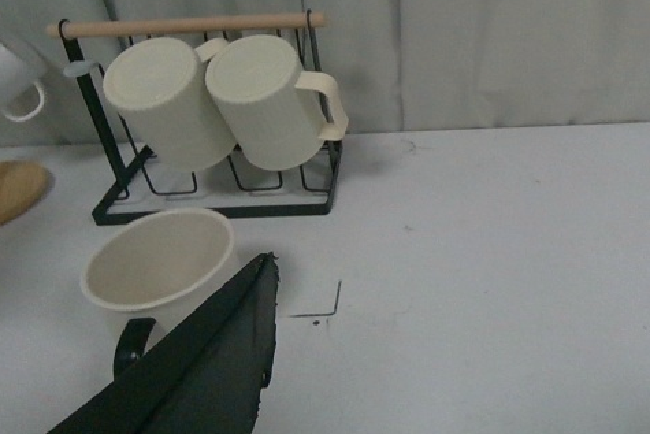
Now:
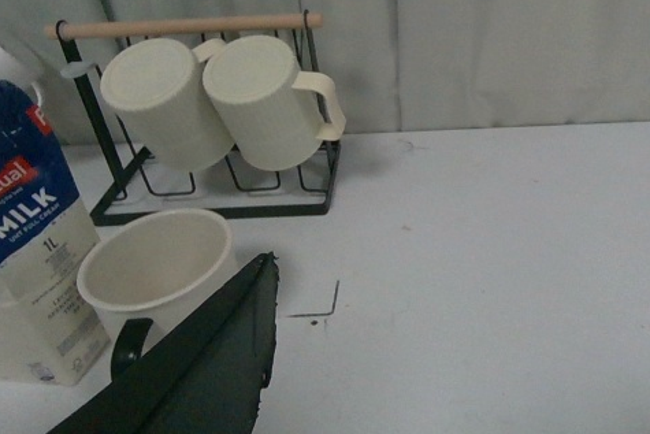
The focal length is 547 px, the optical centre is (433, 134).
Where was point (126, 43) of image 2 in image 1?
[129, 42]
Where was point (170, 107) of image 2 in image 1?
[172, 106]
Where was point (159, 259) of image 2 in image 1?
[161, 258]
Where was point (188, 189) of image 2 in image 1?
[190, 188]
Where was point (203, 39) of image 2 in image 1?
[205, 38]
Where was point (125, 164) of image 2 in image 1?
[127, 164]
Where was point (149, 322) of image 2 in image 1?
[152, 322]
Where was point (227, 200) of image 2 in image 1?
[229, 200]
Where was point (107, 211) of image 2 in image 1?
[109, 210]
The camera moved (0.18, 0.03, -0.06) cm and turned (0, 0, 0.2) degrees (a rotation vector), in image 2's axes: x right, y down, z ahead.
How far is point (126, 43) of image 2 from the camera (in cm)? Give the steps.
In image 1: (129, 42)
Lens distortion: small
With the camera's turn undone = (129, 42) rotated by (0, 0, -0.2) degrees = (129, 43)
Parallax in x = 129 - 126 = 3 px, too small to triangulate
Depth by eye ≈ 51.5 cm
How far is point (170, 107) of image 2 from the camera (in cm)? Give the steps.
In image 1: (172, 106)
Lens distortion: small
With the camera's turn undone = (172, 106) rotated by (0, 0, -0.2) degrees = (172, 107)
Parallax in x = 172 - 170 = 2 px, too small to triangulate
Depth by eye ≈ 42.8 cm
